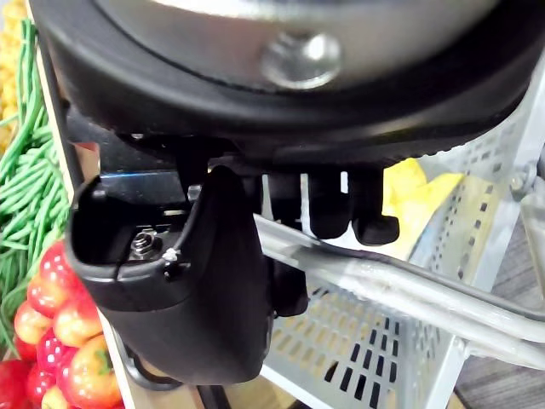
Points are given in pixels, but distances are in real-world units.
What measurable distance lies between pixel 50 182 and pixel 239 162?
17.18 inches

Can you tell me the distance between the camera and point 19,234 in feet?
1.355

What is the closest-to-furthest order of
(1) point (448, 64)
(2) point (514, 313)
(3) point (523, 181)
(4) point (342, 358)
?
(1) point (448, 64) → (2) point (514, 313) → (3) point (523, 181) → (4) point (342, 358)

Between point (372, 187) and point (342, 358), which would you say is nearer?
point (372, 187)

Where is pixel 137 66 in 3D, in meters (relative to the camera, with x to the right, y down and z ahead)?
(-0.023, -0.023, 0.042)

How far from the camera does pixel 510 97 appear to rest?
0.165 feet

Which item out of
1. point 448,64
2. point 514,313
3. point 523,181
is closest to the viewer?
point 448,64

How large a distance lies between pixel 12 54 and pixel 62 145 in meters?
0.253

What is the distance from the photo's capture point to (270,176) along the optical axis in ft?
0.399

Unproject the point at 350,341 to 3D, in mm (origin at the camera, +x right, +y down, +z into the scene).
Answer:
(77, 141, 274)

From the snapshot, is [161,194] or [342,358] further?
[342,358]

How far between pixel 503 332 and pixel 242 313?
6.9 centimetres

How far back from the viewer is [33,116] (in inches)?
15.82

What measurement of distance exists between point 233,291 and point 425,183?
29.7 cm

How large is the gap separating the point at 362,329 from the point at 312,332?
6.0 centimetres

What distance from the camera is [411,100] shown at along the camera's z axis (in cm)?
4.6

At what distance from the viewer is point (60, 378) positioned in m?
0.259

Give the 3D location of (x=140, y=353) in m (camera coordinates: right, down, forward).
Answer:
(-0.034, 0.036, 0.064)

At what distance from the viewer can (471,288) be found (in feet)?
0.230

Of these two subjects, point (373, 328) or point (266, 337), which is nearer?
point (266, 337)

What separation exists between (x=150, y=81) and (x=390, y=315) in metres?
0.344

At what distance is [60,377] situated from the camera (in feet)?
0.856

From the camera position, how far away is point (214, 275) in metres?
0.058
